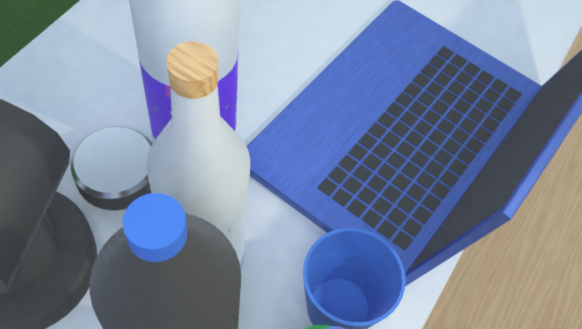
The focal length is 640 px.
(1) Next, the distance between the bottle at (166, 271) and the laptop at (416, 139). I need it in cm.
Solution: 44.6 centimetres
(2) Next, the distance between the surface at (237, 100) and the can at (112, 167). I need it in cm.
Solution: 17.1 centimetres
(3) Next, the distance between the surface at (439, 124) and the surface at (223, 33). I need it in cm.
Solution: 31.8 centimetres
